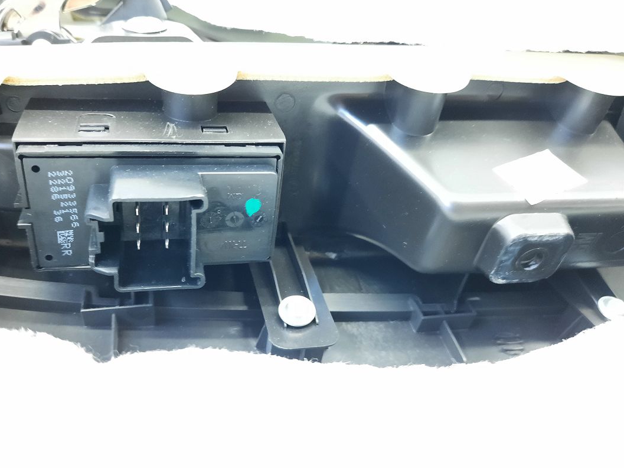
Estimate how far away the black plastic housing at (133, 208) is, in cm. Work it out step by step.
Edge pixels: (20, 192), (281, 192)
Physical size ≈ 7.4 cm
Apparent size = 281 − 20 = 261 px
Focal length ≈ 510 px
Distance = focal length × physical size / apparent size = 510 × 7.4 / 261 = 14.5 cm
